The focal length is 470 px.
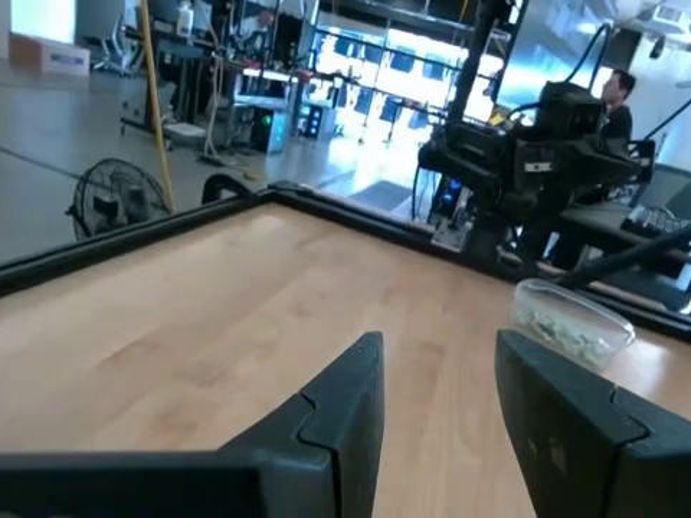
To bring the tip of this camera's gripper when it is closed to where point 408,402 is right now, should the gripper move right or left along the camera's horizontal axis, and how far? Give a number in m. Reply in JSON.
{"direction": "right", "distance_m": 0.032}

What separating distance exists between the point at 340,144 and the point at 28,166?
2.545 metres

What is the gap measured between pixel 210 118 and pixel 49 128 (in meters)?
1.132

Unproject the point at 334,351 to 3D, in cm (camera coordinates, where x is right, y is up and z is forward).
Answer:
(-0.9, -8.7, 43.8)

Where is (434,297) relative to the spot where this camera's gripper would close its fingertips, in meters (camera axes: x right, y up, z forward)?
(0.096, -0.030, 0.498)

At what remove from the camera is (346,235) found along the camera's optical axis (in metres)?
0.761

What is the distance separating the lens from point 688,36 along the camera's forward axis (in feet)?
11.885

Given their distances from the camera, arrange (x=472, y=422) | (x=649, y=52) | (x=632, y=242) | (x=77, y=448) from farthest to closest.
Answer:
1. (x=649, y=52)
2. (x=632, y=242)
3. (x=472, y=422)
4. (x=77, y=448)

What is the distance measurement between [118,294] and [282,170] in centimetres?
318.3

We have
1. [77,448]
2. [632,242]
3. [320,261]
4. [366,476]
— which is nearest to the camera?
[366,476]

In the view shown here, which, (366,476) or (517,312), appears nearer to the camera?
(366,476)

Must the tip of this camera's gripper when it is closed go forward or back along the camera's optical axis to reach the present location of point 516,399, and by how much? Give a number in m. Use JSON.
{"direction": "back", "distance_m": 0.020}

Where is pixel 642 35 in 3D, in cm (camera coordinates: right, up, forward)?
(256.2, 193.5, 376.3)

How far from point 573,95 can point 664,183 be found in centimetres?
209.5

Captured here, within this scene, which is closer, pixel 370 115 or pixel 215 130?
pixel 215 130

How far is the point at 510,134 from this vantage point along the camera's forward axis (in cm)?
64.5

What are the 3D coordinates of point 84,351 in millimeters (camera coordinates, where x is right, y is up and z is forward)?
(-193, -70, 367)

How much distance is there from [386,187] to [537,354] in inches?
138.77

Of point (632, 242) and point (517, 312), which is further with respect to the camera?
point (632, 242)

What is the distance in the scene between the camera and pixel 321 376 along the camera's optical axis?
3.24 inches

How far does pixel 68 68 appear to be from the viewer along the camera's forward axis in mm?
4935

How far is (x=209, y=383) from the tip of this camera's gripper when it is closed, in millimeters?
291

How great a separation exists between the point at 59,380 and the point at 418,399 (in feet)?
0.872

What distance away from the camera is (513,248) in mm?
768

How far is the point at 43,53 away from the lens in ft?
15.784

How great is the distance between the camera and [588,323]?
552 millimetres

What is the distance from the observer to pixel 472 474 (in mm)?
327
